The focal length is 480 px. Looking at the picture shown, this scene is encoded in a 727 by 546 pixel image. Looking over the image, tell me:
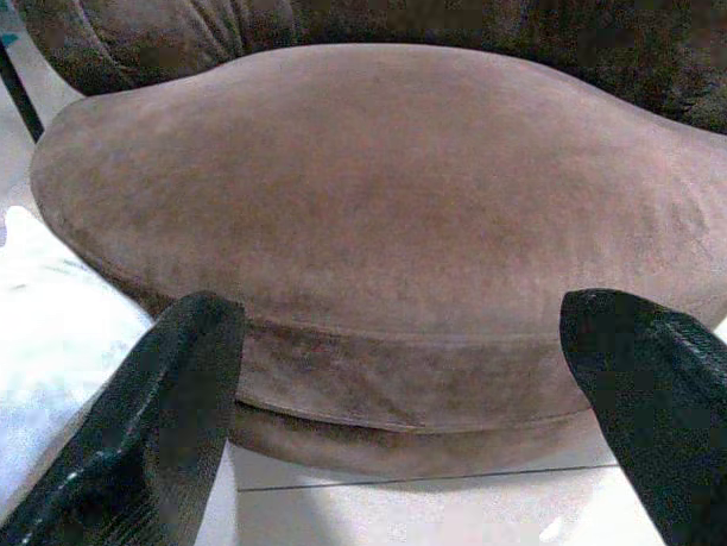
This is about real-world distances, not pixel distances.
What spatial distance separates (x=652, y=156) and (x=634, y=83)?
17.1cm

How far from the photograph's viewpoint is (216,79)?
1.728ft

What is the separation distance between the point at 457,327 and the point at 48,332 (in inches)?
9.81

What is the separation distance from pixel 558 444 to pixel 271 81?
48.1 cm

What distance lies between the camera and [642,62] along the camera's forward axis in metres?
0.526

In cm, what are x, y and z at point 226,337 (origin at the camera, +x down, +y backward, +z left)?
(1.2, -8.9, 2.5)

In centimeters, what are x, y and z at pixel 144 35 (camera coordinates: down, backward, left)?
(-26.4, -53.5, 24.3)

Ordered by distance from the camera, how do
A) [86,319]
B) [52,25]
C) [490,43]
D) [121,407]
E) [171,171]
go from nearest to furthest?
[121,407] < [86,319] < [171,171] < [52,25] < [490,43]

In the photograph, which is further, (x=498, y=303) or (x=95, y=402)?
(x=498, y=303)

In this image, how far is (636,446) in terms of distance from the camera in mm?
78

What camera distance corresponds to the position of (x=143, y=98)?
0.501 meters

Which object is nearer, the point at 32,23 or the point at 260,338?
the point at 260,338

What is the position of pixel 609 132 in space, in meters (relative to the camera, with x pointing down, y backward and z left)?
(-0.130, -0.443, -0.229)

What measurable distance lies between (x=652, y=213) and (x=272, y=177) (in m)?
0.293

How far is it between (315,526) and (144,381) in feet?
1.821

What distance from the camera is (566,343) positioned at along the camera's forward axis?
0.342 feet

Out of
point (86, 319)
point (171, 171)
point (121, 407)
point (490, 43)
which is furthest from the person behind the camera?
point (490, 43)

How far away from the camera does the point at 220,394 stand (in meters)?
0.087

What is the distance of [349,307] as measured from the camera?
1.066ft

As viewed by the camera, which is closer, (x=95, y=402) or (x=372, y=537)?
(x=95, y=402)

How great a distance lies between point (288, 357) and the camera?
362 millimetres

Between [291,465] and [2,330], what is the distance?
0.399 metres

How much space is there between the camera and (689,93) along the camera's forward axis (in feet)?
1.618
